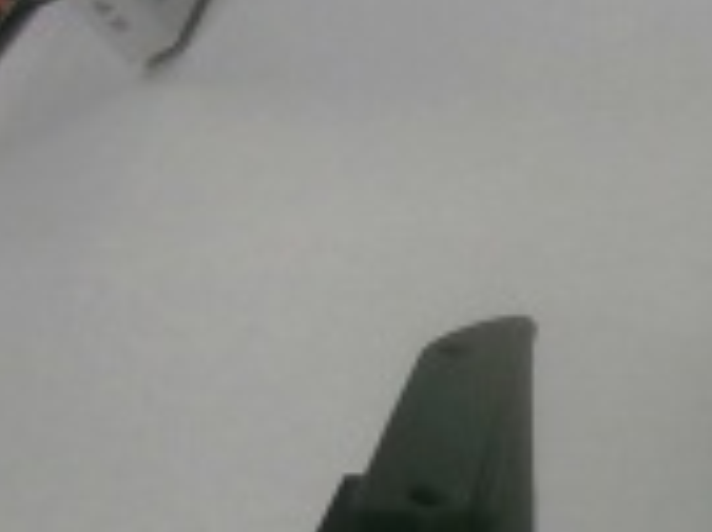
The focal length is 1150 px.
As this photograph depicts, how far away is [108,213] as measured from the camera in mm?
303

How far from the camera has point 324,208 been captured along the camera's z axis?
246 millimetres

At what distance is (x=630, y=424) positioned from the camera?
162 mm

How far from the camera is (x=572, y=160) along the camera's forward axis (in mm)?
205

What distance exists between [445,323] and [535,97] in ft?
0.169

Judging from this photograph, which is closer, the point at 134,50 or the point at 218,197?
the point at 218,197

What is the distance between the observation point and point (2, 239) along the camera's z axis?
330mm

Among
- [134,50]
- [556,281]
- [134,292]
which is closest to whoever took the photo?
[556,281]

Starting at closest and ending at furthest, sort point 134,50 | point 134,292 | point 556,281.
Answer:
point 556,281
point 134,292
point 134,50

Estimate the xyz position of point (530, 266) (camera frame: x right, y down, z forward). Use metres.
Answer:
(0.030, 0.000, 0.195)

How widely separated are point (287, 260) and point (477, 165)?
46 millimetres

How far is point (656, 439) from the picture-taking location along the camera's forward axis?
0.157m

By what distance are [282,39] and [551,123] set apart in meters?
0.105

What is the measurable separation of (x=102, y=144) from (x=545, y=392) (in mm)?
186

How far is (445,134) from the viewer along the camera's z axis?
23.3cm

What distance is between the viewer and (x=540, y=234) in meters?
0.199

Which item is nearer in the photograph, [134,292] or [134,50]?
[134,292]

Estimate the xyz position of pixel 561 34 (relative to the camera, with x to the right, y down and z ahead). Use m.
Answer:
(0.041, -0.046, 0.229)

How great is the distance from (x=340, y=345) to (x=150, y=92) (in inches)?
5.45

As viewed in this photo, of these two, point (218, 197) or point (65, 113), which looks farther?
point (65, 113)

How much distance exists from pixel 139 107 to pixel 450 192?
0.433ft

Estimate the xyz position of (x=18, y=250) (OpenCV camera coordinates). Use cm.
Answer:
(-8.4, -0.3, 32.0)

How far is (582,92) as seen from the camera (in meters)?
0.214
